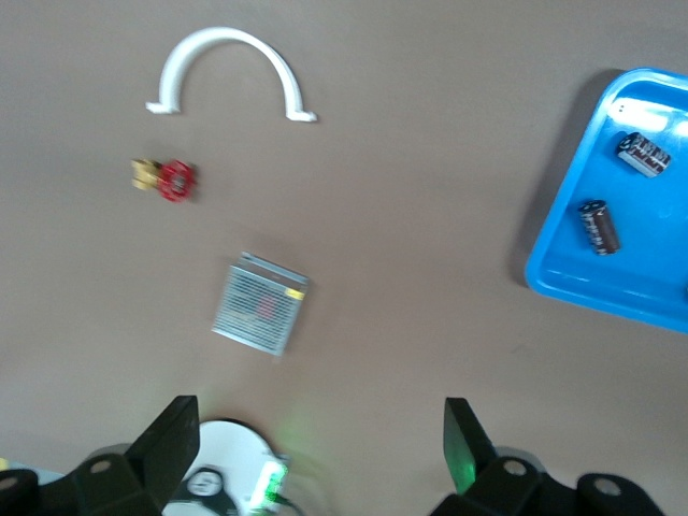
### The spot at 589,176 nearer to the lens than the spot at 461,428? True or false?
False

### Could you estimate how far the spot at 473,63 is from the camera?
It's roughly 45.8 centimeters from the lens.

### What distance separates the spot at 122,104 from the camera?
Approximately 52.2 centimeters.

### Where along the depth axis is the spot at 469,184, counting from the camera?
Roughly 50.7 centimeters.

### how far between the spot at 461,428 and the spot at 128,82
About 56.3 centimeters.

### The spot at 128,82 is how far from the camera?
I'd say 51.1 centimeters.

